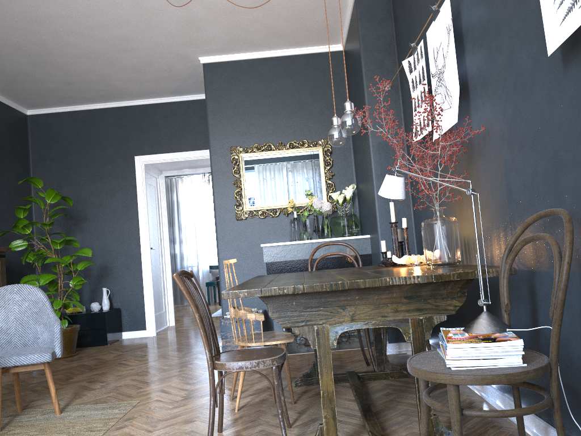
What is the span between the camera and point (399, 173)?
410 cm

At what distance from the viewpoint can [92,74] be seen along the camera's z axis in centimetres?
548

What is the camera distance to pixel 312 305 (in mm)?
2070

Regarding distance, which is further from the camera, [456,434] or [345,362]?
[345,362]

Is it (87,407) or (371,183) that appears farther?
(371,183)

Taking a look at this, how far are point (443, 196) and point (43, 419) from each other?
278cm

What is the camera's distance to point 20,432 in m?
2.77

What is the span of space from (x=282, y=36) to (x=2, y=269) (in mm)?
3586

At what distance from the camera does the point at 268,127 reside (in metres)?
5.26

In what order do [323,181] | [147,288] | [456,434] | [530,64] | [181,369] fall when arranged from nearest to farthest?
[456,434] < [530,64] < [181,369] < [323,181] < [147,288]

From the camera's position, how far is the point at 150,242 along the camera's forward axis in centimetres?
638

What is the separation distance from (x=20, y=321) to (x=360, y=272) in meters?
2.22

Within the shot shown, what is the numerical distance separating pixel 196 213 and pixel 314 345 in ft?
30.1

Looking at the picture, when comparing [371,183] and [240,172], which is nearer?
[371,183]

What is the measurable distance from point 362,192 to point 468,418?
2.74 metres

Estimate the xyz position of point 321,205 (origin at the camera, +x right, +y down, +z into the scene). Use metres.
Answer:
(0.30, -0.20, 4.83)

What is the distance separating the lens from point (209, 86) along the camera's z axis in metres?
5.30

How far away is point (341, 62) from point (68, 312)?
427 cm

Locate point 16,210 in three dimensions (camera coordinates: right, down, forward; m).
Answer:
(-2.88, -0.16, 5.28)

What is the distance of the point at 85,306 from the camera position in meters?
6.33

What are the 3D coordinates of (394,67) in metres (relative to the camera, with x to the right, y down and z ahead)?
(0.86, -1.31, 4.15)

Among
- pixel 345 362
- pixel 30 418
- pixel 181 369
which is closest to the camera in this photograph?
pixel 30 418

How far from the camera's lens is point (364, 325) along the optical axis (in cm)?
207
